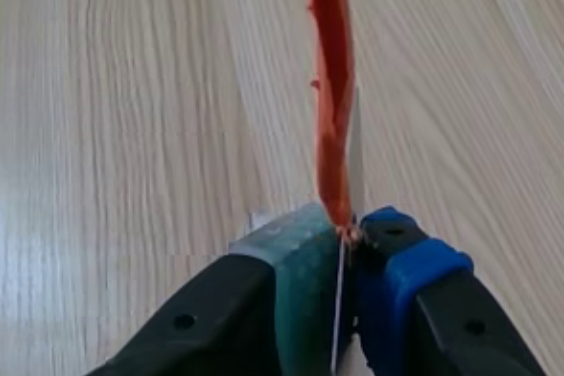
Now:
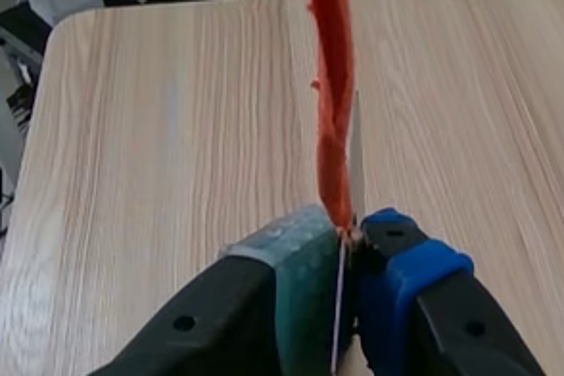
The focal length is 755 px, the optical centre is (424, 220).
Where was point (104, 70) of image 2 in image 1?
out of view
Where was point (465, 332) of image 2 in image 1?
on the gripper
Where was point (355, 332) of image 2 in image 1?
on the gripper
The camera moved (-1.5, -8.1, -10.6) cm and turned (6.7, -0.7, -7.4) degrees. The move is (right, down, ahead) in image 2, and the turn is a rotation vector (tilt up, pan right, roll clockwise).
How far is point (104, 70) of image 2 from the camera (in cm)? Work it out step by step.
In image 1: out of view, so can't triangulate
Depth by eye ≈ 62.9 cm
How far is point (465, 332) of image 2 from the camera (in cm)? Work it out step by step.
In image 1: it moves with the camera, so can't triangulate
Depth by eye ≈ 8.9 cm
